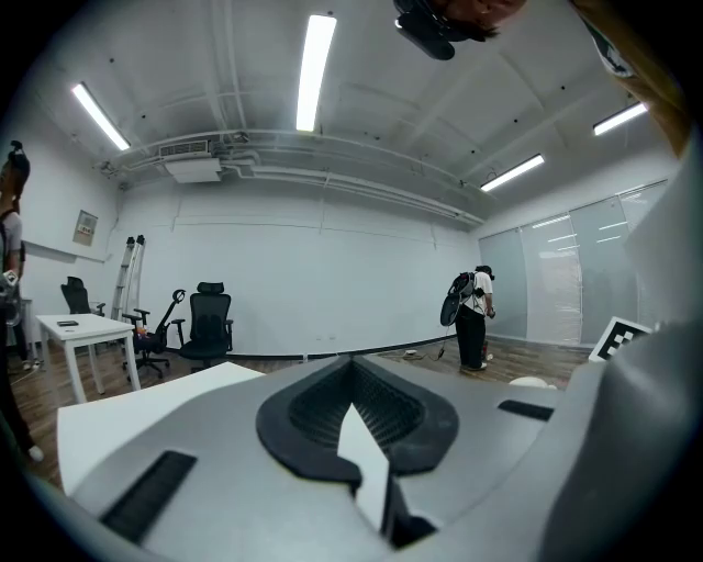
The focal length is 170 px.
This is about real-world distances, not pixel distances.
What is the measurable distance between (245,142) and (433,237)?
366.8 centimetres

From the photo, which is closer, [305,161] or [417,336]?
[305,161]

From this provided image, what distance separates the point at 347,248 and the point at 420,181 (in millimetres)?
2247

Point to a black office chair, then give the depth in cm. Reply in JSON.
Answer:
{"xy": [210, 325], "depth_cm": 157.0}

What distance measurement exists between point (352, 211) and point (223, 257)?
2243mm

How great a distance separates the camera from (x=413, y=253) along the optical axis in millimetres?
3134

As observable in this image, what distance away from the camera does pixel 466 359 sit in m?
1.942

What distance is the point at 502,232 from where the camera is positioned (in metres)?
2.890

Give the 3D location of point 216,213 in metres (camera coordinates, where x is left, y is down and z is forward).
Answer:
(2.139, -1.040, 2.143)

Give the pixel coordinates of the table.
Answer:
[120,407]

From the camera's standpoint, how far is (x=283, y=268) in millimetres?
2411

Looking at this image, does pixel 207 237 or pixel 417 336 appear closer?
pixel 207 237

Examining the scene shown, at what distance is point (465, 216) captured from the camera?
10.121 feet

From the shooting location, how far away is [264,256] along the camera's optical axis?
2337mm

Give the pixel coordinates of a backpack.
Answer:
(452, 305)

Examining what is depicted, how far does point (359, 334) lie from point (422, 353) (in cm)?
113.5

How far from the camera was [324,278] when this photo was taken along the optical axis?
2587 mm

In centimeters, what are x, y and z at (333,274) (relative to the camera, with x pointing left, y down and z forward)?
(27.3, -5.1, 263.1)

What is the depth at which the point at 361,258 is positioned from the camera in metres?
2.801
